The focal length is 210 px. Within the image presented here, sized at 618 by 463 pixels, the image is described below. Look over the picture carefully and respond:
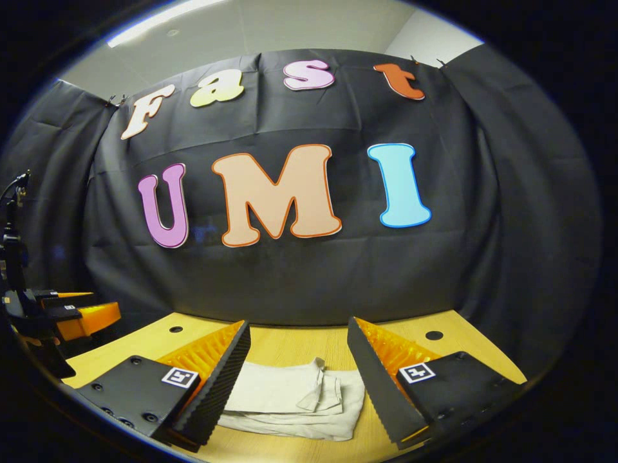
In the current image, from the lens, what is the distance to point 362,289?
1.884 ft

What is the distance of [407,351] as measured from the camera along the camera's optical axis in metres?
0.09

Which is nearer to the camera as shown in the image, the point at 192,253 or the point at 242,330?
the point at 242,330

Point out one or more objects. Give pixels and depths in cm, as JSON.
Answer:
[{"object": "wooden table", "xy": [295, 344], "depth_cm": 51.2}]

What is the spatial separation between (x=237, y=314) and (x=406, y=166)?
30.65 inches

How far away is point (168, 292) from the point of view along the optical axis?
61.7cm

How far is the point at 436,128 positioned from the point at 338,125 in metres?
0.35

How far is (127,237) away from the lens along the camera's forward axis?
0.55m

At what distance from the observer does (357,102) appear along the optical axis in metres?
0.51

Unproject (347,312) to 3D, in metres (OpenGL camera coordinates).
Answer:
(0.124, -0.282, -0.588)

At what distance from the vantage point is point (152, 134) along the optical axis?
499mm

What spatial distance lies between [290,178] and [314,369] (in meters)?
0.55

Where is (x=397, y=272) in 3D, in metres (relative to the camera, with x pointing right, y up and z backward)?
(0.260, -0.135, -0.554)

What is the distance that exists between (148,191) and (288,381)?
29.44 inches

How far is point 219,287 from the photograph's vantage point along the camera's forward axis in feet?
2.05

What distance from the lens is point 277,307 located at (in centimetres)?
62.6
